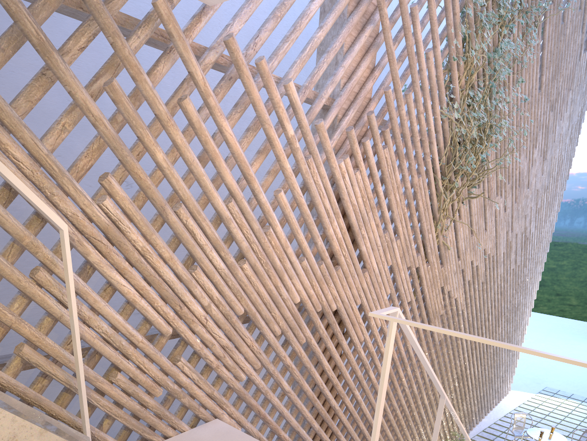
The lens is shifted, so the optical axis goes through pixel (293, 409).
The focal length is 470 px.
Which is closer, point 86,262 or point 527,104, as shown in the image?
point 86,262

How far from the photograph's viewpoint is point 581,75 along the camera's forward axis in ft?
14.7

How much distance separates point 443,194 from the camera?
2.69 meters

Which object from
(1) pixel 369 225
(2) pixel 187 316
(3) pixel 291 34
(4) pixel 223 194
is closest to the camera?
(2) pixel 187 316

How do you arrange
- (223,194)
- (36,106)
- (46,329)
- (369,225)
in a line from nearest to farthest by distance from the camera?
(46,329) < (369,225) < (36,106) < (223,194)

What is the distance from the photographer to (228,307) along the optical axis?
1553 millimetres

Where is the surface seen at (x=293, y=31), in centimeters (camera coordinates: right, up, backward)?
(0, 121, -151)

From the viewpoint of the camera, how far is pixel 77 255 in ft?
8.87

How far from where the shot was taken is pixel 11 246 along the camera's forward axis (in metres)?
1.04

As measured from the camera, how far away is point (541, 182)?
4434mm

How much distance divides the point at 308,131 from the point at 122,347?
1.00 metres

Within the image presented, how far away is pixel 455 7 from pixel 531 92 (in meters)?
1.60

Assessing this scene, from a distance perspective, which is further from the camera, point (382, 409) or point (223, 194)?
point (223, 194)

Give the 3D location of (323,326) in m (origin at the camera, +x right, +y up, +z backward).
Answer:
(0.13, 0.37, -2.06)

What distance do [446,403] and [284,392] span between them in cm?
67

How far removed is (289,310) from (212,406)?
1.67 ft

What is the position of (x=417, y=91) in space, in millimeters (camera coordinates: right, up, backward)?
(557, 1438, -2127)

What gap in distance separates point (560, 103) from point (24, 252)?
4545 millimetres

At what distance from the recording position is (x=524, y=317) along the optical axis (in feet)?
18.7

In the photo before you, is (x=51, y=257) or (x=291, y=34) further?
(x=291, y=34)

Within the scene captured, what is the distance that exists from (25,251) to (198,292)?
1.64 metres

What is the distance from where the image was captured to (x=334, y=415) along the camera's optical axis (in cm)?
257

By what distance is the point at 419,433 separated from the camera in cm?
371
